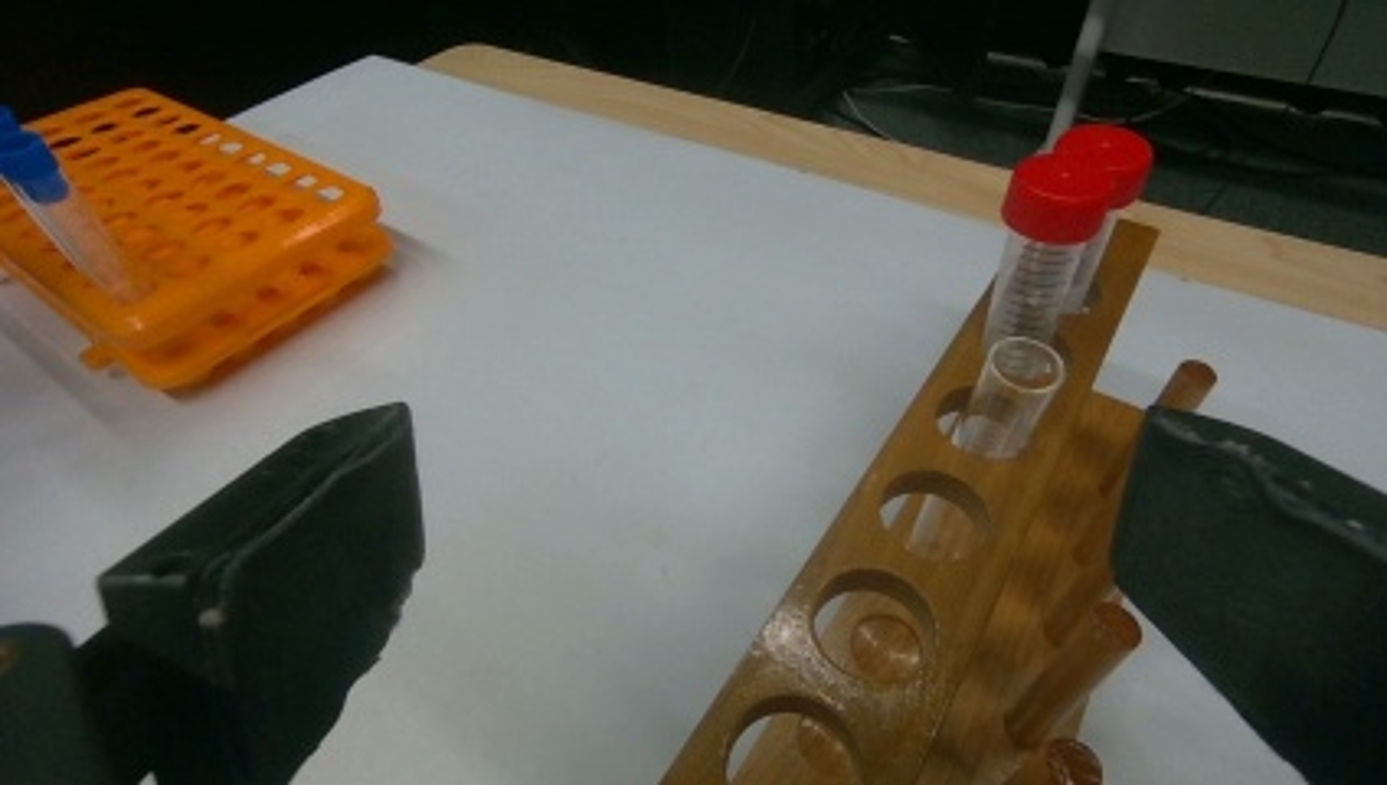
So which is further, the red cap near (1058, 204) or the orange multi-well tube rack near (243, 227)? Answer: the orange multi-well tube rack
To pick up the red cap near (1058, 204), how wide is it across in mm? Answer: 19 mm
